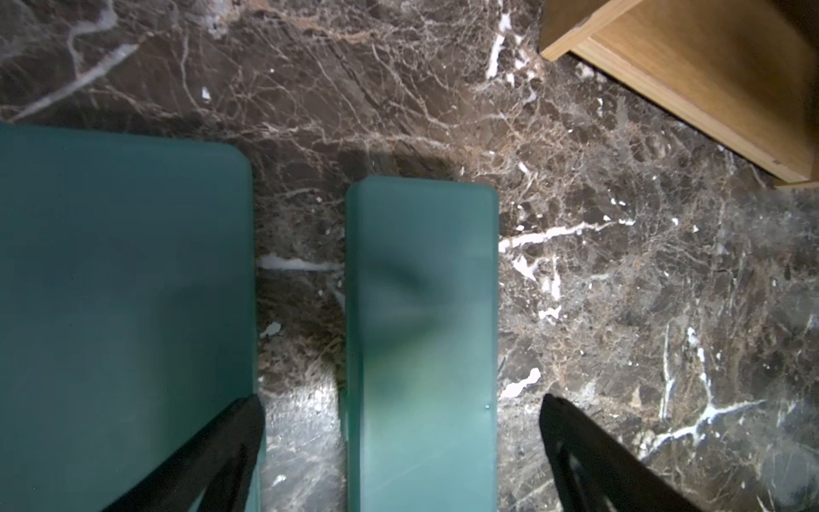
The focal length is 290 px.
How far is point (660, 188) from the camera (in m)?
0.218
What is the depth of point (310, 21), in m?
0.127
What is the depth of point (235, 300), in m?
0.095
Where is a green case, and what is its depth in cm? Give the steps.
Pixel: (422, 226)
Edge pixels: (347, 344), (496, 345)
Apparent size = √((496 − 347)² + (345 − 344)²) = 149 px
True size ≈ 6.7 cm
Distance from the camera = focal length × true size / apparent size = 290 × 6.7 / 149 = 13.0 cm
